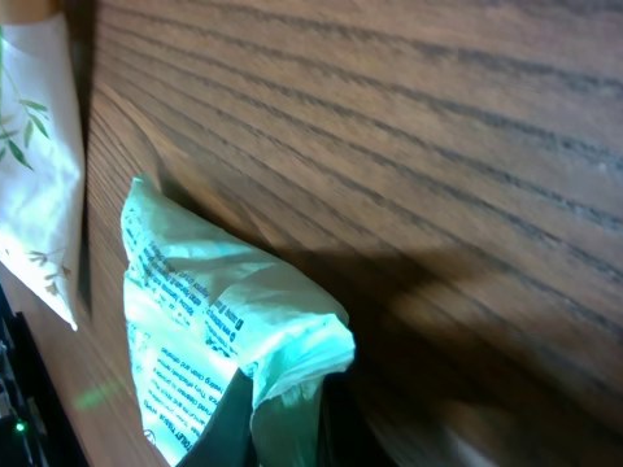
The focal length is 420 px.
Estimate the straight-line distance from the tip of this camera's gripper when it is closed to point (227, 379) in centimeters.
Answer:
1.4

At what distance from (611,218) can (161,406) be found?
4.71 inches

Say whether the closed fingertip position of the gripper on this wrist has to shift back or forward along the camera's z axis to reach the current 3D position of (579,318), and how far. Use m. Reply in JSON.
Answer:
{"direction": "back", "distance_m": 0.027}

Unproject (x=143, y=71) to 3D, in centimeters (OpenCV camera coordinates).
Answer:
(-6.1, -5.9, 15.0)

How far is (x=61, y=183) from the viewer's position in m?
0.207

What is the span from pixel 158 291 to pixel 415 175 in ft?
0.244

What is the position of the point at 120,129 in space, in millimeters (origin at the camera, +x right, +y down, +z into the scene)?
(-82, -44, 174)

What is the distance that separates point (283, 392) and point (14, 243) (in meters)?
0.199

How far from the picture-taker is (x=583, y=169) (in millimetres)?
64

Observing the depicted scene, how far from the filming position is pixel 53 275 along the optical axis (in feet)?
0.755

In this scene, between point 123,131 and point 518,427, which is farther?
point 123,131

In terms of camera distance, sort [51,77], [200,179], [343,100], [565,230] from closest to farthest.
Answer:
[565,230] < [343,100] < [200,179] < [51,77]

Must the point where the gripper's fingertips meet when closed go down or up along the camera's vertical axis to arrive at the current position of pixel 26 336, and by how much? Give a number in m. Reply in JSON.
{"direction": "down", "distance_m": 0.084}

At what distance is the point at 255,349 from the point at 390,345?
32mm

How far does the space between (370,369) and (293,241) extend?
37mm

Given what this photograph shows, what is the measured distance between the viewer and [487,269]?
7.7cm

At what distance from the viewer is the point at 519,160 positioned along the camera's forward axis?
0.069 meters

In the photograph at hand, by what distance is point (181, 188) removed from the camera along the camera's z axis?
0.486 ft

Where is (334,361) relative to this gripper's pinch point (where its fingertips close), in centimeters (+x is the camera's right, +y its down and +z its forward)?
(1.0, -0.9, -0.9)

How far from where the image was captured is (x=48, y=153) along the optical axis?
0.192 meters

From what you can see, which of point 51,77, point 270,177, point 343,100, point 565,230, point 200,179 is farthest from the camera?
point 51,77

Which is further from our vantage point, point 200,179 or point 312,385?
point 200,179

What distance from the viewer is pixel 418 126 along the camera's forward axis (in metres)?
0.080

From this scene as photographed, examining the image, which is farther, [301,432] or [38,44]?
[38,44]

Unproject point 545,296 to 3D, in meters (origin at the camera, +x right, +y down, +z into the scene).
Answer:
(0.038, 0.010, 0.071)

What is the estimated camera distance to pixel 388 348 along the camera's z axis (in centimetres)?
9.7
